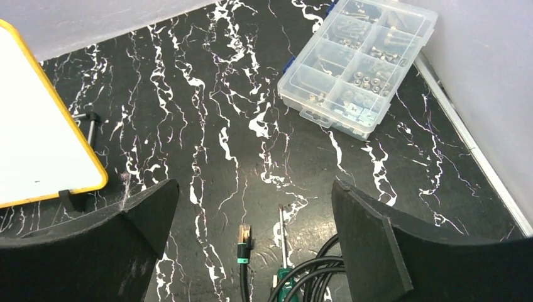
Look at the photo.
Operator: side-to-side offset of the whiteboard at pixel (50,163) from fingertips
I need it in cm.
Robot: 26.5 cm left
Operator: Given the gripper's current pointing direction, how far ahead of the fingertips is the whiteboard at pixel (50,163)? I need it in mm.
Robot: 131 mm
